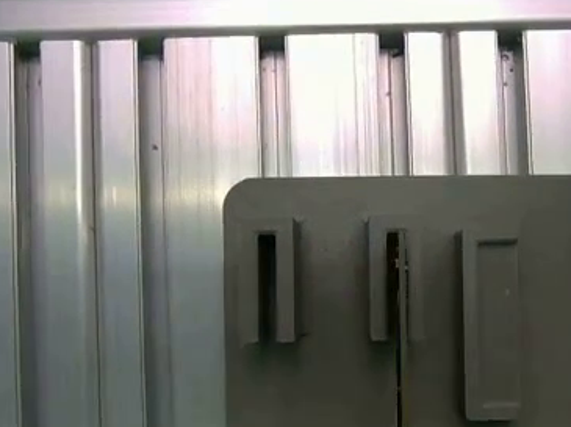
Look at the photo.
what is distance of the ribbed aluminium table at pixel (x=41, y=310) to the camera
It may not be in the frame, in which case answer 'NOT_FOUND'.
Approximately 21.2 centimetres.
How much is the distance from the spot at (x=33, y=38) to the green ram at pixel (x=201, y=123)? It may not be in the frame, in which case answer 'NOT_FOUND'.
NOT_FOUND
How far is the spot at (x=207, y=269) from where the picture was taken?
Approximately 20.7 centimetres.
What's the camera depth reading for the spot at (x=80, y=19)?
Approximately 21.7 centimetres.
